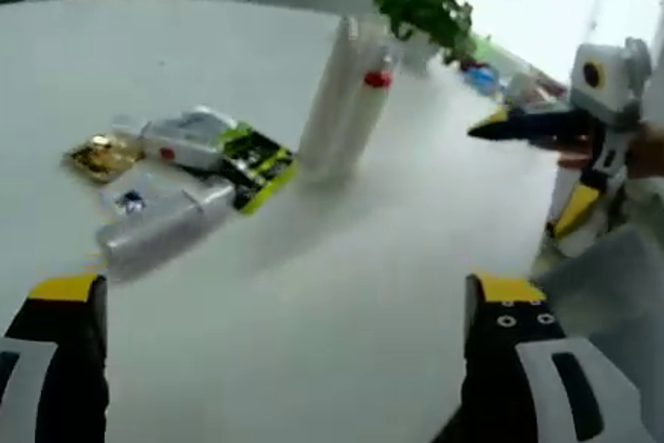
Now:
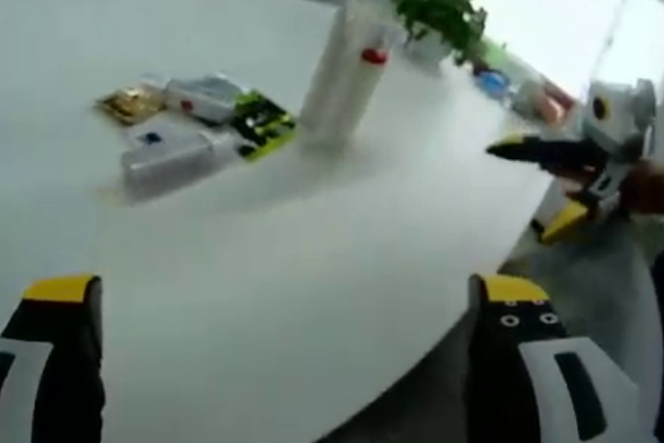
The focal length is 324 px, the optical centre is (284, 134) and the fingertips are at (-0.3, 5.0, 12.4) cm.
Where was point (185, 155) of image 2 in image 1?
[170, 222]
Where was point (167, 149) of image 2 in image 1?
[149, 215]
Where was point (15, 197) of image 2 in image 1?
out of view
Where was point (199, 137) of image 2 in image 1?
[184, 196]
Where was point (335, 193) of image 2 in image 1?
[343, 238]
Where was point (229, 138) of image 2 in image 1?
[220, 193]
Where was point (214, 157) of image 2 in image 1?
[204, 217]
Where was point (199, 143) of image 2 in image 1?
[185, 204]
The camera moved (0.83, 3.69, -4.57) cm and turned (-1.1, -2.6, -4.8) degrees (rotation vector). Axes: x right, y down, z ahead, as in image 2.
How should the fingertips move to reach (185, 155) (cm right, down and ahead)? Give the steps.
Same point in image 1: (170, 222)
Lens distortion: too large to triangulate
Estimated depth ≈ 27.9 cm
Right of the camera ≈ -8.9 cm
Down from the camera ≈ 1.9 cm
Offset = (right, down, depth) - fingertips = (-8.9, 1.9, 27.9) - (-0.3, 5.0, 12.4) = (-8.6, -3.1, 15.5) cm
Between the fingers? no
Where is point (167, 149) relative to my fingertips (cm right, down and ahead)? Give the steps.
Same point in image 1: (149, 215)
Lens distortion: too large to triangulate
Estimated depth ≈ 27.4 cm
Right of the camera ≈ -10.4 cm
Down from the camera ≈ 1.3 cm
Offset = (right, down, depth) - fingertips = (-10.4, 1.3, 27.4) - (-0.3, 5.0, 12.4) = (-10.1, -3.7, 15.0) cm
Between the fingers? no
